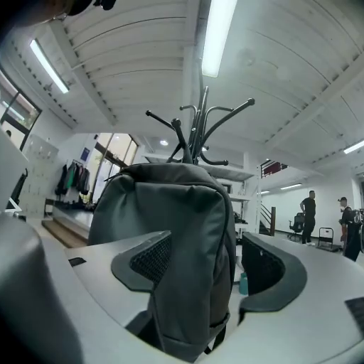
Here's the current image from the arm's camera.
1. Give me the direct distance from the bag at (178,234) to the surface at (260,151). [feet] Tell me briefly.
About 9.1 feet, straight-line.
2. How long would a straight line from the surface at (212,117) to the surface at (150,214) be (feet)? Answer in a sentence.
My estimate is 7.1 feet.
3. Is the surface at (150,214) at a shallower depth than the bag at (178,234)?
No.
